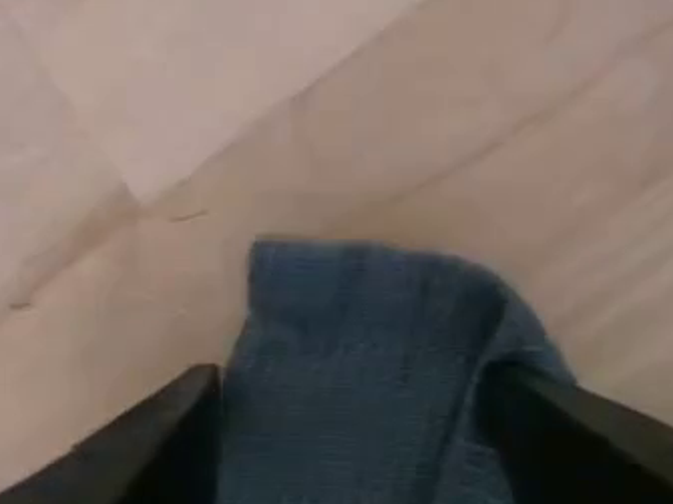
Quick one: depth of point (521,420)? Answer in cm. 9.3 cm
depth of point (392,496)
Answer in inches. 4.0 in
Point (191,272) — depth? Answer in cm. 10.6 cm
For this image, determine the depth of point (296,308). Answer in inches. 4.0 in
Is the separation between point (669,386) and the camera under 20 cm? Yep
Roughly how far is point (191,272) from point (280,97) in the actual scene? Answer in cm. 3.2 cm
